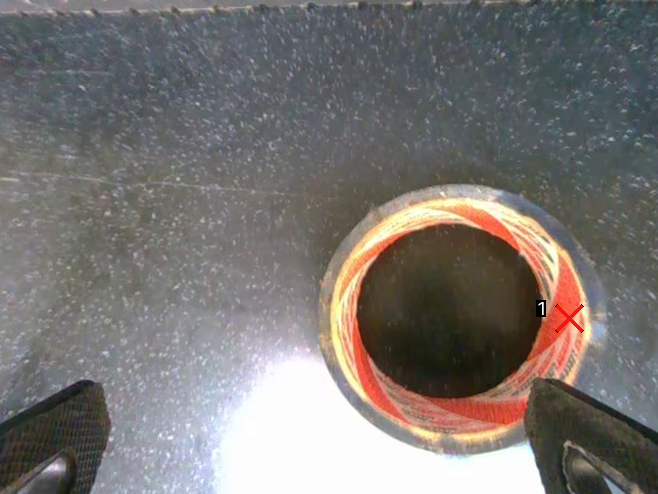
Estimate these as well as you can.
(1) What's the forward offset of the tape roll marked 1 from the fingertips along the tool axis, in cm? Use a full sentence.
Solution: The along-axis distance from the fingertips to the tape roll marked 1 works out to 4.9 cm.
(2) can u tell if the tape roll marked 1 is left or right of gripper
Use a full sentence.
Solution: To reach the tape roll marked 1, the hand has to go right.
